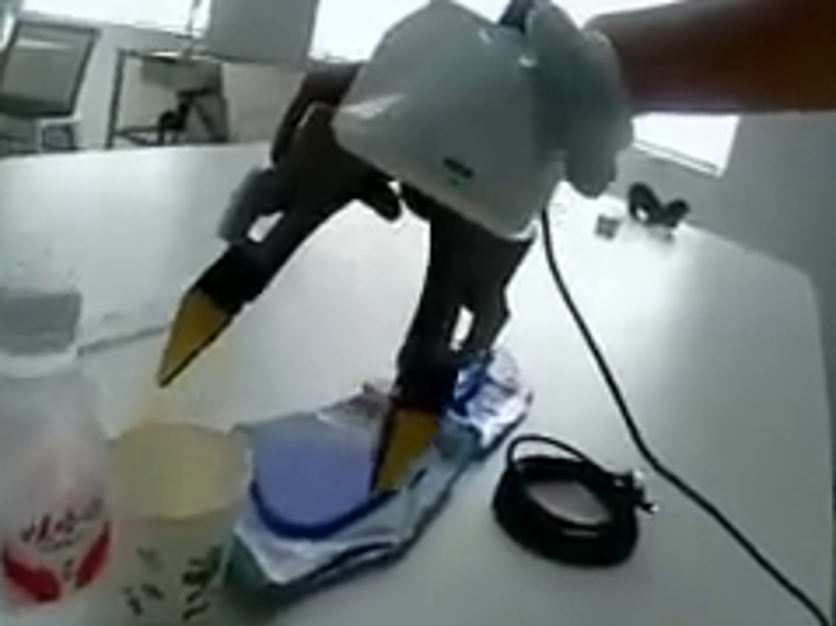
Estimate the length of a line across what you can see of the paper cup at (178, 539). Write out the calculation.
Physical size ≈ 9.2 cm
Endpoints: (178, 424), (178, 624)
Size in the image = 624 - 424 = 200 px
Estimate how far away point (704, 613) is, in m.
0.40
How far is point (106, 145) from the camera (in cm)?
330.6
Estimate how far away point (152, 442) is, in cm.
32.4
